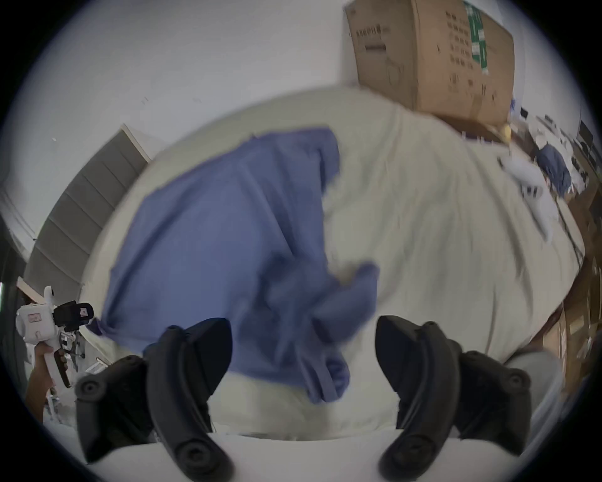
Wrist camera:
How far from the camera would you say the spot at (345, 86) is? Around 66.6 centimetres.
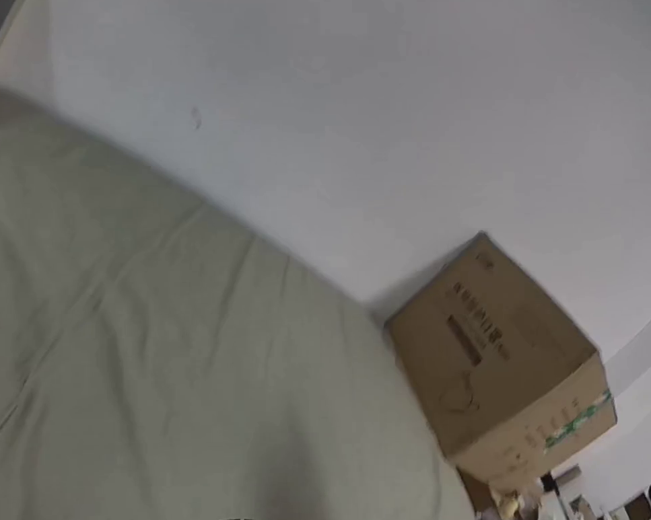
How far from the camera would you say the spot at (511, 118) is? Around 112.3 centimetres.
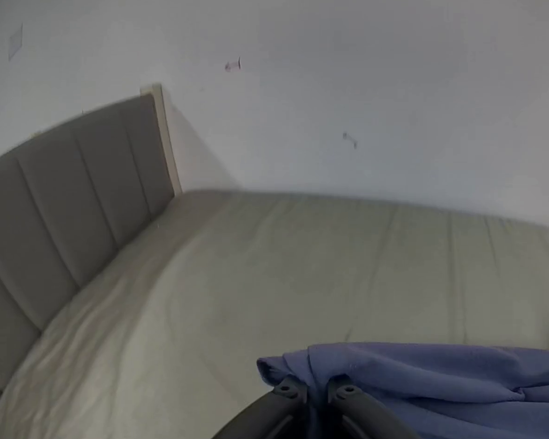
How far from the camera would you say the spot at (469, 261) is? Around 46.6 centimetres.
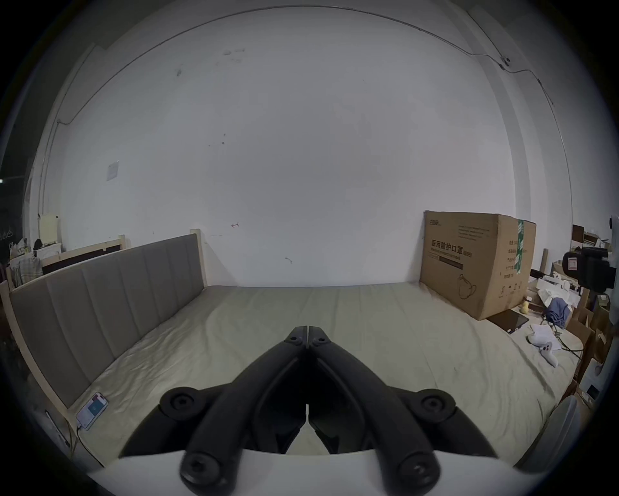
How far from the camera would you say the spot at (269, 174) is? Around 103.3 centimetres.
